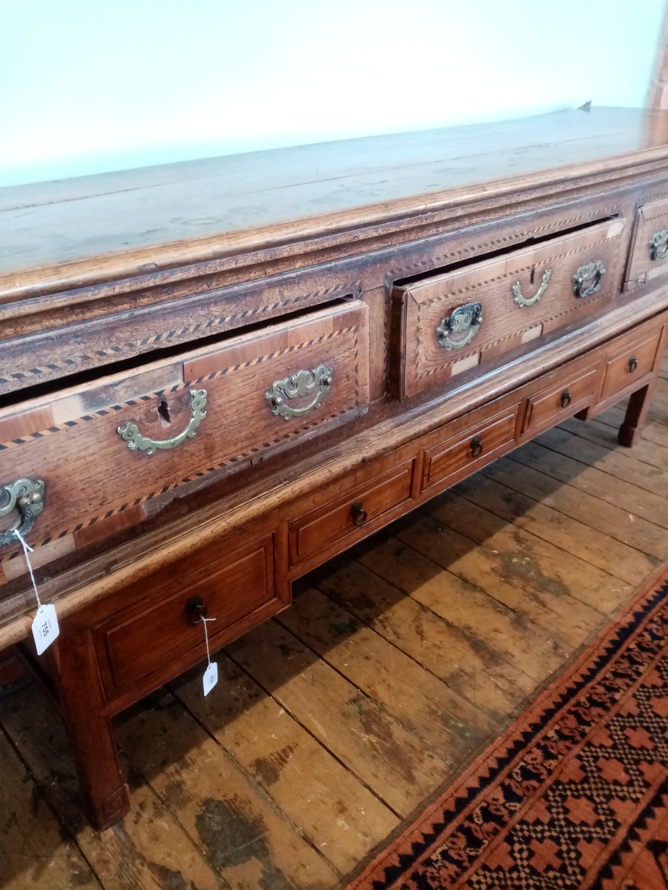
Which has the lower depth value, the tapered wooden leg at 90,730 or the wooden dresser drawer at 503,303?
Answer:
The tapered wooden leg.
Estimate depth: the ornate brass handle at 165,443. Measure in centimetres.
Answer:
About 100.8 cm.
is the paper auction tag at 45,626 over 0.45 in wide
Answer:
yes
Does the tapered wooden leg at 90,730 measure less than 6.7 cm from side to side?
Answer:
yes
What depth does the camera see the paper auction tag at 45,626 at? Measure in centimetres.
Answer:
Approximately 98.9 cm.
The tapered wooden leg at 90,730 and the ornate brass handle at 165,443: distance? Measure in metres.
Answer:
The distance is about 0.377 m.
